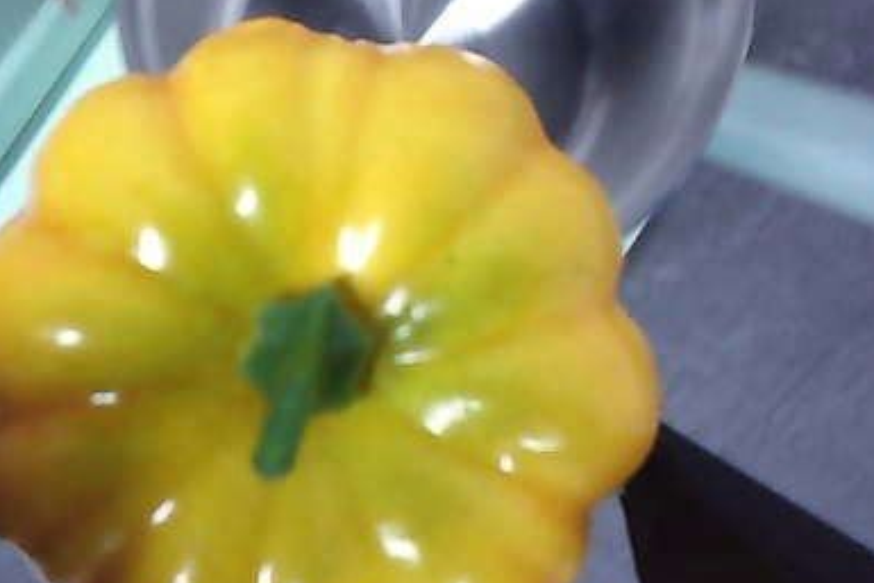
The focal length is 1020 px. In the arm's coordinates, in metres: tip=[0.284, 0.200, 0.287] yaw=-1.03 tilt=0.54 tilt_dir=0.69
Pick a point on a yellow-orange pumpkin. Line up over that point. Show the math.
Yellow-orange pumpkin: pixel (309, 366)
Spot straight below the gripper: (312, 451)
Offset right in the picture ≈ 0.003 m
Offset up in the picture ≈ 0.010 m
Picture right, in the arm's axes = (cos(yaw), sin(yaw)) = (cos(-1.03), sin(-1.03)) = (0.515, -0.857)
Picture up, in the arm's axes = (-sin(yaw), cos(yaw)) = (0.857, 0.515)
Move = offset right · picture right + offset up · picture up = 0.003 · (0.515, -0.857) + 0.010 · (0.857, 0.515) = (0.010, 0.003) m
Target = tip + move = (0.284, 0.200) + (0.010, 0.003) = (0.294, 0.203) m
Length of the move = √(0.010² + 0.003²) = 0.010 m
Lined up before the move (within 0.02 m)? 0.010 < 0.02, so yes
